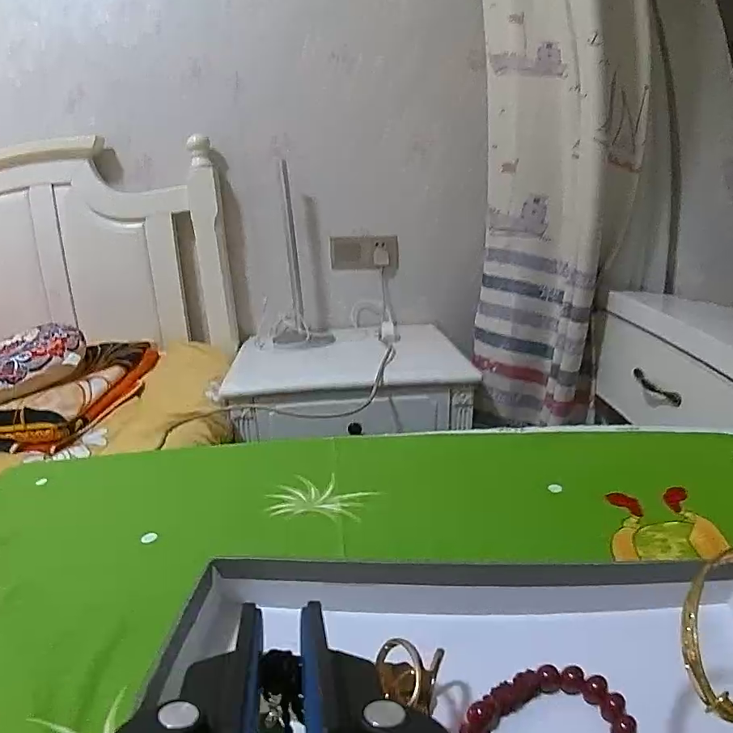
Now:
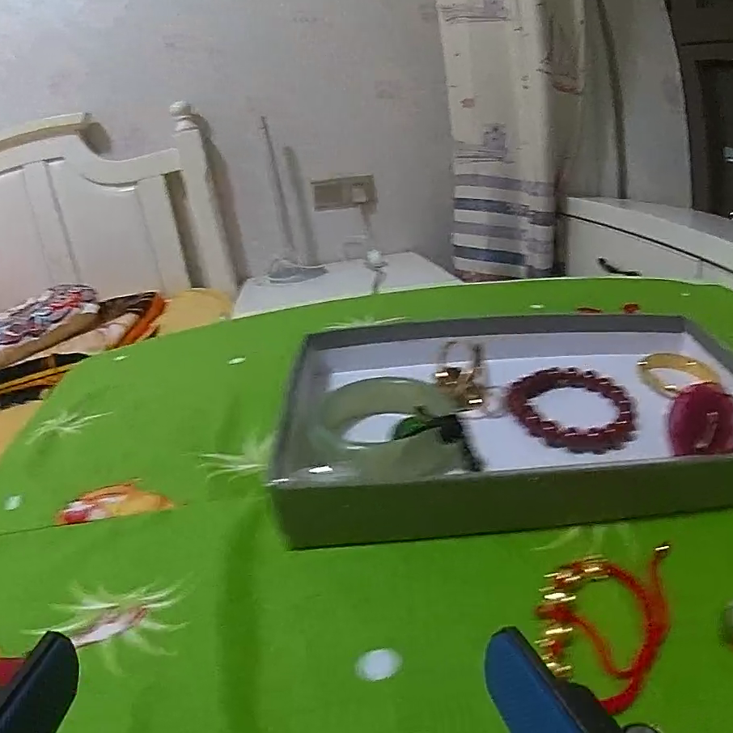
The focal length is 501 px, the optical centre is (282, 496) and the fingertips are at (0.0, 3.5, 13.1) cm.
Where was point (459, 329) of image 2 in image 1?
[429, 580]
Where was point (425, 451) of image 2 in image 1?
out of view
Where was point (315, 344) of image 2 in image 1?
[225, 571]
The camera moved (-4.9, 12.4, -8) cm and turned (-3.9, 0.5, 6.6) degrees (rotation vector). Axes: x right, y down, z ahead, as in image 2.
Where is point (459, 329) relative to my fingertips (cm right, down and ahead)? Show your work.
In image 1: (429, 580)
Lens distortion: too large to triangulate
Depth ≈ 30.3 cm
Right of the camera ≈ 11.7 cm
Down from the camera ≈ -11.0 cm
From the fingertips = (right, down, depth) − fingertips = (11.7, -11.0, 30.3) − (0.0, 3.5, 13.1) = (11.7, -14.5, 17.2) cm
Between the fingers? no
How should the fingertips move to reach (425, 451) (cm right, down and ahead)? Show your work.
In image 1: out of view, so can't triangulate
Depth ≈ 21.7 cm
Right of the camera ≈ 6.4 cm
Down from the camera ≈ -2.0 cm
From the fingertips = (right, down, depth) − fingertips = (6.4, -2.0, 21.7) − (0.0, 3.5, 13.1) = (6.4, -5.5, 8.6) cm
Between the fingers? no
